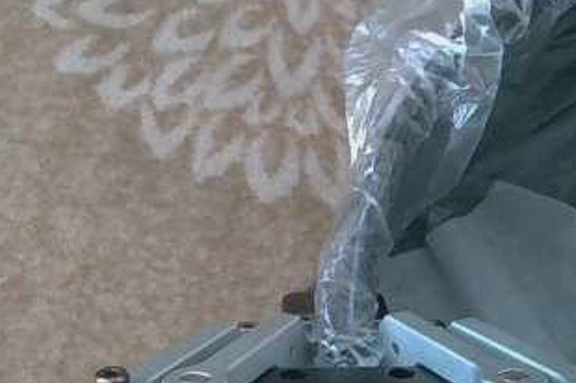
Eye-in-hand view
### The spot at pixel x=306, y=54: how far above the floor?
Roughly 0 mm

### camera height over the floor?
Roughly 483 mm

